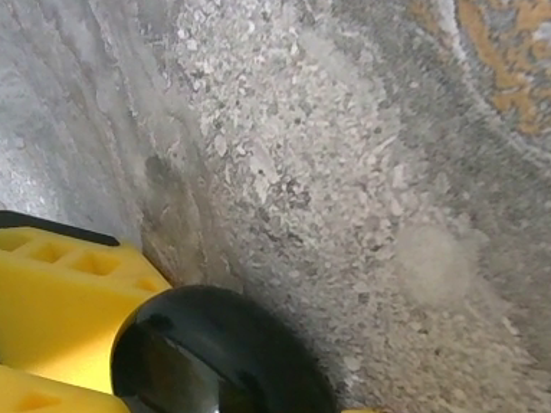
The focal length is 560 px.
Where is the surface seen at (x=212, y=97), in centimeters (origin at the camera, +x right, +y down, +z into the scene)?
(-1.2, -2.0, 10.4)

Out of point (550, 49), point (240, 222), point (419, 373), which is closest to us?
point (550, 49)

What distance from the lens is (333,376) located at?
0.323 feet

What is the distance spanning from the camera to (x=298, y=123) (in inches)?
3.45

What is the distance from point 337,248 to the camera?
8.9 cm

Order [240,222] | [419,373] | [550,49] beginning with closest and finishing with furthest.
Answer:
1. [550,49]
2. [419,373]
3. [240,222]

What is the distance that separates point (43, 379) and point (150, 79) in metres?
0.063

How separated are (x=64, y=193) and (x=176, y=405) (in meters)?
0.111

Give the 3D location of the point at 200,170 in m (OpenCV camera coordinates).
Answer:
(-0.015, -0.007, 0.114)

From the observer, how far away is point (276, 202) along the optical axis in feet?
0.320

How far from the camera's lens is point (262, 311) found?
0.102m

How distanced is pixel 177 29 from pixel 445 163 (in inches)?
2.40

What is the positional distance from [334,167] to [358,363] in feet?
0.108

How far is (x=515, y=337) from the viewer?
68 millimetres

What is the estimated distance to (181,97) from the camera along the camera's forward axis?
0.368ft

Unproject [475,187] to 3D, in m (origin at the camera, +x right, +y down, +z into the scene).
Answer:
(0.024, -0.002, 0.067)

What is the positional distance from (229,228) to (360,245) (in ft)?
0.114

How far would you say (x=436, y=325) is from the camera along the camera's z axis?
0.253 ft

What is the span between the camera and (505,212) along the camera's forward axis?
0.064m

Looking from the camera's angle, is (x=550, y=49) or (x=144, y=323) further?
(x=144, y=323)

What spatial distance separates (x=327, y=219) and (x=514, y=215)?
3.1cm

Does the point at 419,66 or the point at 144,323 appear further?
the point at 144,323
